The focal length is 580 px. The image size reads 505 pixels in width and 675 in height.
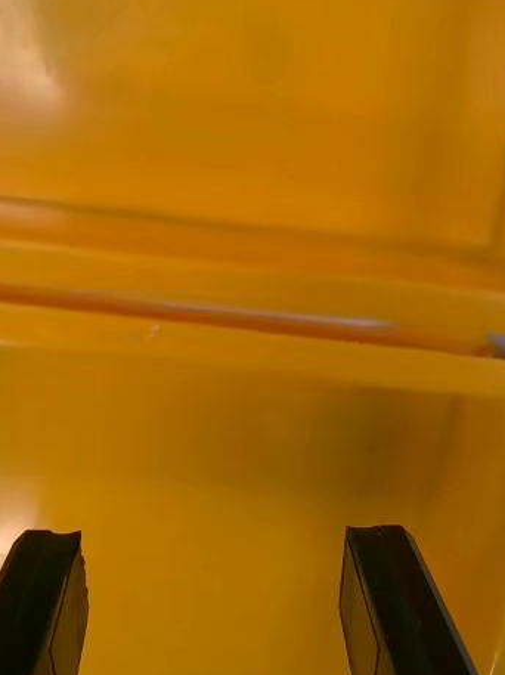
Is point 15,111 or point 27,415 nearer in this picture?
point 15,111

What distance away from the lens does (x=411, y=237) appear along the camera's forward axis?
0.866 feet

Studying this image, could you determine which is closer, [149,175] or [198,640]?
[149,175]

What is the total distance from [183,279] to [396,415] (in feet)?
0.504

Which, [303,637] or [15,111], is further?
[303,637]

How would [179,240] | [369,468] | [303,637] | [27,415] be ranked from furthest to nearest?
[303,637] > [369,468] > [27,415] > [179,240]

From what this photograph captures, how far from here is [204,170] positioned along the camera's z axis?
0.240 m

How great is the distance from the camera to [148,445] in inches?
10.97

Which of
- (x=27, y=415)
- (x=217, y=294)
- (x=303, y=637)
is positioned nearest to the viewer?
(x=217, y=294)

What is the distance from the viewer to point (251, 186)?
0.245 meters

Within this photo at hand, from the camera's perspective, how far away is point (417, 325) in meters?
0.207

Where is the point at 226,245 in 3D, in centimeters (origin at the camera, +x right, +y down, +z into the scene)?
(-1.0, -3.5, 22.1)

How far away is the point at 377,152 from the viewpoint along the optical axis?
25.0cm

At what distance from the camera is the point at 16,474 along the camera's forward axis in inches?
10.73

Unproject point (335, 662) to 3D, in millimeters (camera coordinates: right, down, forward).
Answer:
(45, 178, 340)

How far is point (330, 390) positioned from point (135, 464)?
9.9 cm

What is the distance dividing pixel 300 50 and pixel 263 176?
0.176ft

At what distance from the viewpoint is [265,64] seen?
0.230 metres

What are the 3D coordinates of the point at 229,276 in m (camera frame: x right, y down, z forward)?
(-0.008, -0.020, 0.189)

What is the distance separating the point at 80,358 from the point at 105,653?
0.164m

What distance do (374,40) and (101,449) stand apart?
0.219 meters

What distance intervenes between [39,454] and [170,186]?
0.138 metres

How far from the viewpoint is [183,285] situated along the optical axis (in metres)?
0.188
